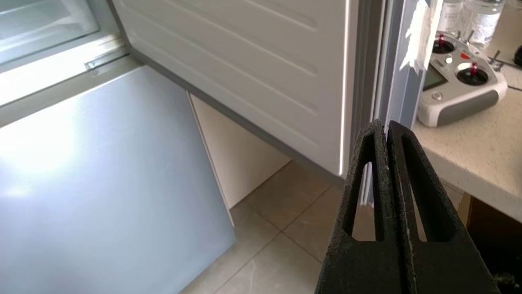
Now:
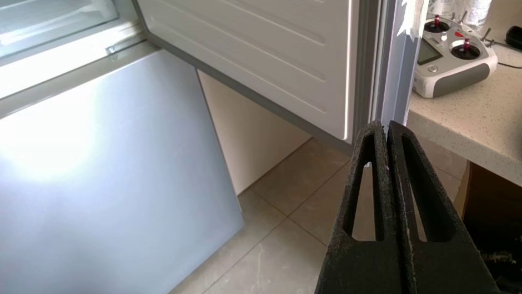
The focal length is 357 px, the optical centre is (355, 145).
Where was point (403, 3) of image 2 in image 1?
[408, 34]
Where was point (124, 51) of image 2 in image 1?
[105, 66]
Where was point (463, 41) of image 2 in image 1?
[470, 65]
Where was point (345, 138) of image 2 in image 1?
[340, 174]
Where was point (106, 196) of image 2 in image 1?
[87, 218]
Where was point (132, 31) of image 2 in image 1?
[114, 45]
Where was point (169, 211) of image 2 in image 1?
[155, 230]
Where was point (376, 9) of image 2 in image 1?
[377, 42]
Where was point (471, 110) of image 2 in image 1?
[479, 141]
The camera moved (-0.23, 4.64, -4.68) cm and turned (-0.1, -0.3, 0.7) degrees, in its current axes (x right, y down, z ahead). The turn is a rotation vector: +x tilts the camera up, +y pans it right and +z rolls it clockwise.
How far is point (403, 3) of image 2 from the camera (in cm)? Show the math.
Match in image 1: (408, 34)
Lens distortion: small
Corrected for the turn = (408, 34) rotated by (0.1, 0.3, -0.7) degrees = (409, 33)
Parallax in y = 33 - 3 = 30 px
Pixels from centre = 33 - 145 = -112 px
Depth = (focal length * move down - pixels from centre * move ahead) / parallax = (357 * 4.64 - (-112) * (-4.68)) / 30 = (1656.48 - 524.16) / 30 = 1132.32 / 30 = 37.7 cm
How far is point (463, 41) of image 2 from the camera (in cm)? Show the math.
Match in image 1: (470, 65)
Lens distortion: small
Corrected for the turn = (470, 65) rotated by (0.1, 0.3, -0.7) degrees = (471, 63)
Parallax in y = 63 - 41 = 22 px
Pixels from centre = 63 - 145 = -82 px
Depth = (focal length * move down - pixels from centre * move ahead) / parallax = (357 * 4.64 - (-82) * (-4.68)) / 22 = (1656.48 - 383.76) / 22 = 1272.72 / 22 = 57.9 cm
